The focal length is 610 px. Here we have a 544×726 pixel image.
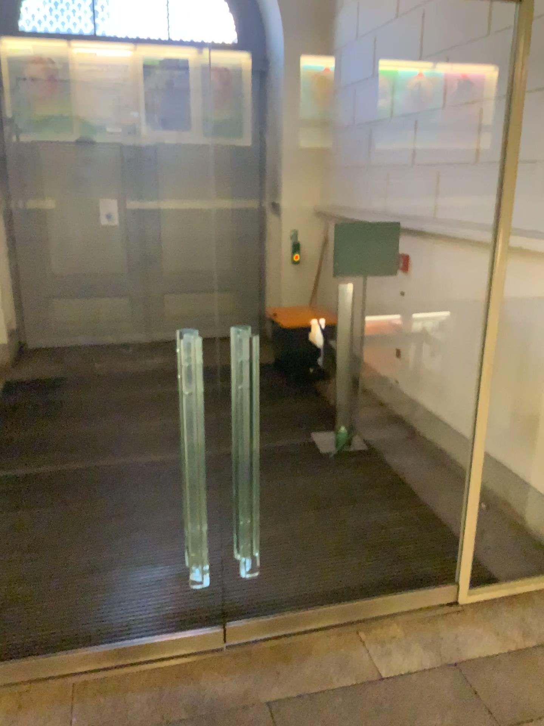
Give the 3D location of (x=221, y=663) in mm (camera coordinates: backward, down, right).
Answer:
(-2797, 1418, -229)

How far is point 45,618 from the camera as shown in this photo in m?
3.06

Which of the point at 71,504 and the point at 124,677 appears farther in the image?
the point at 71,504

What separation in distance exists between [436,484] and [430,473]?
186 millimetres

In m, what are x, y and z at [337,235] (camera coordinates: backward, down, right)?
(-4.70, -0.92, 0.51)

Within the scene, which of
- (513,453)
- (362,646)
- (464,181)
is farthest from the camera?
(464,181)

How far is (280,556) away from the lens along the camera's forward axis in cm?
358

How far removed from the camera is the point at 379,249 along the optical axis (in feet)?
15.0

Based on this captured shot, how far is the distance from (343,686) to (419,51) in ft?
14.6

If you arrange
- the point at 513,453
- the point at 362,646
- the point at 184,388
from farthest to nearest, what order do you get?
the point at 513,453
the point at 362,646
the point at 184,388

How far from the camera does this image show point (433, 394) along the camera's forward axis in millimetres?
4852

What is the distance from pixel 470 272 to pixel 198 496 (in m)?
2.63

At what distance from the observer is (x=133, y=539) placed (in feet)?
12.3

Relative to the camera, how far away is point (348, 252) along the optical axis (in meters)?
4.64

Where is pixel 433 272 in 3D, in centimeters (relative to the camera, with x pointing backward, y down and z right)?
(-478, -65, 128)

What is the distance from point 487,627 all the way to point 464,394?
184 cm

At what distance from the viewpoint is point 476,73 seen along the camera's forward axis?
4098 mm

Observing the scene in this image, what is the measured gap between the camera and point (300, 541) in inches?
147

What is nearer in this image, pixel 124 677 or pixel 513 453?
pixel 124 677

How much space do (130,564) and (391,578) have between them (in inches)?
58.4

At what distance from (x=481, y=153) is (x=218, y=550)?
3064 mm

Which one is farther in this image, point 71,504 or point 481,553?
point 71,504

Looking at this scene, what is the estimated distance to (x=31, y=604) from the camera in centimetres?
315
